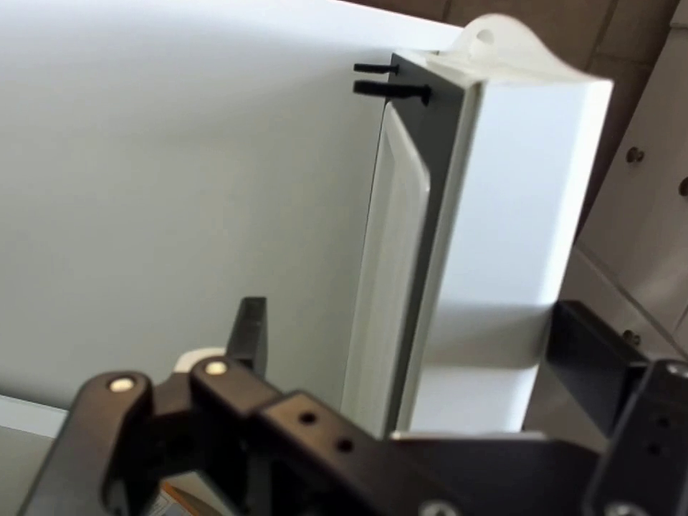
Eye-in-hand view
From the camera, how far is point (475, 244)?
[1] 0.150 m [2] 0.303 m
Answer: 1
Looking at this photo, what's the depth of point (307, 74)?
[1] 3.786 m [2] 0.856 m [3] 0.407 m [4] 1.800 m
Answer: 3
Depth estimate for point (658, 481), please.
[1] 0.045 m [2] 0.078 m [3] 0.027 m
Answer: 2
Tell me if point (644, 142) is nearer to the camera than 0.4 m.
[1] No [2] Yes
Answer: 1
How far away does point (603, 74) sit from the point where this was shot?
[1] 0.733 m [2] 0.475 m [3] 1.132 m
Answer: 3
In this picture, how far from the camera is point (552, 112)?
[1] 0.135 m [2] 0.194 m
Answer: 1
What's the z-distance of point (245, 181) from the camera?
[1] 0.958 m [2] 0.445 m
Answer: 2
